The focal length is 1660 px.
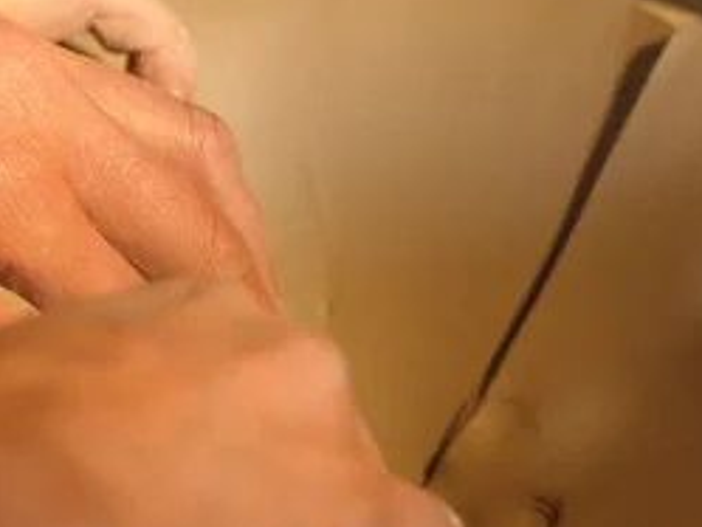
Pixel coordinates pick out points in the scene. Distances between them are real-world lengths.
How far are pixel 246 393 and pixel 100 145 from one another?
0.64 ft

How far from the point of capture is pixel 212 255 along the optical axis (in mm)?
558

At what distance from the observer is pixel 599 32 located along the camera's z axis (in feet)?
2.30

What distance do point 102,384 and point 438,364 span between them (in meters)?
0.36

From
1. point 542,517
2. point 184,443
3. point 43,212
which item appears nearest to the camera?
point 184,443

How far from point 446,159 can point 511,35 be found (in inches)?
2.3

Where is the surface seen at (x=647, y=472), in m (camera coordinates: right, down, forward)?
(0.11, 0.08, 0.60)

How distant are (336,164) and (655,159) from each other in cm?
14

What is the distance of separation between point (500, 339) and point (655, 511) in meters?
0.14

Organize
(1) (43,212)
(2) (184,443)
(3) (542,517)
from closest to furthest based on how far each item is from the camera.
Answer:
(2) (184,443) < (1) (43,212) < (3) (542,517)

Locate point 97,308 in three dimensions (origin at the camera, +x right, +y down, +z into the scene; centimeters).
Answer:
(-6, 1, 41)

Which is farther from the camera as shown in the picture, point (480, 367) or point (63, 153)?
point (480, 367)

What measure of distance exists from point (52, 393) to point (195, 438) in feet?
0.12

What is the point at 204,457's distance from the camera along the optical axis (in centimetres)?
36

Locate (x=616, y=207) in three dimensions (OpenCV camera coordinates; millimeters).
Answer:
(107, -23, 669)

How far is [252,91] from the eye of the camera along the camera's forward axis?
729 millimetres

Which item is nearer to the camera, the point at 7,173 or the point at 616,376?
the point at 7,173

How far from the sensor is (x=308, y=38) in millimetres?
732

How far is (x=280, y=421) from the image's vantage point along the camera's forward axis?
0.39m

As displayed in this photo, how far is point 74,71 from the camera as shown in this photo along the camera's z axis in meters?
0.57

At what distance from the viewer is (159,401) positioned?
0.37 meters

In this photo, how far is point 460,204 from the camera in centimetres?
71
